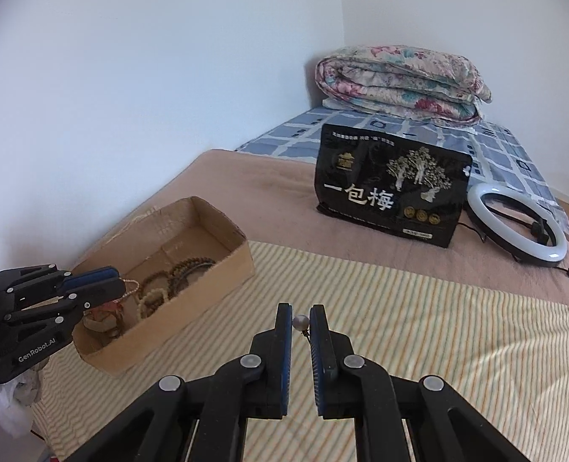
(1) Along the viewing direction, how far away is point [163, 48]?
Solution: 45.5 cm
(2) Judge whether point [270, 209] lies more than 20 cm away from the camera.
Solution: yes
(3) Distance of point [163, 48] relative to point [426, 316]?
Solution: 73.0 cm
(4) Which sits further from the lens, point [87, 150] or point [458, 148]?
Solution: point [458, 148]
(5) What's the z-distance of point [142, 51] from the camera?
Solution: 41.5 cm
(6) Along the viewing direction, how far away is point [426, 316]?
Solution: 26.5 cm
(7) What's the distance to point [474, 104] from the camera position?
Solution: 72.7 cm
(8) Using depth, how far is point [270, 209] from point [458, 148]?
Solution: 68.4 cm
